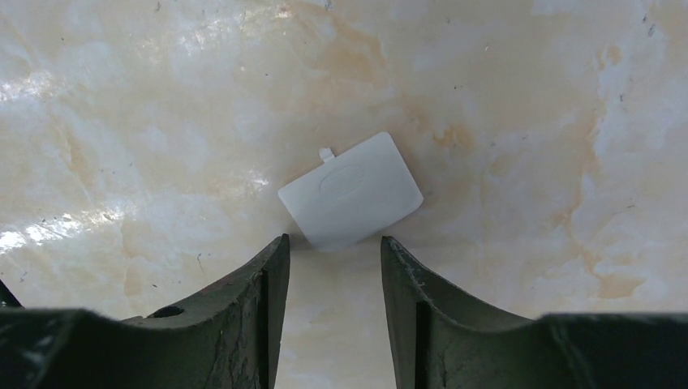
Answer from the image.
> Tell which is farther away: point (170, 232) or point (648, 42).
point (170, 232)
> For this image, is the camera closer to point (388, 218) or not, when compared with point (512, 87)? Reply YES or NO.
NO
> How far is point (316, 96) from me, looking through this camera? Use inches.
4.9 inches
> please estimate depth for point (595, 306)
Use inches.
6.6 inches
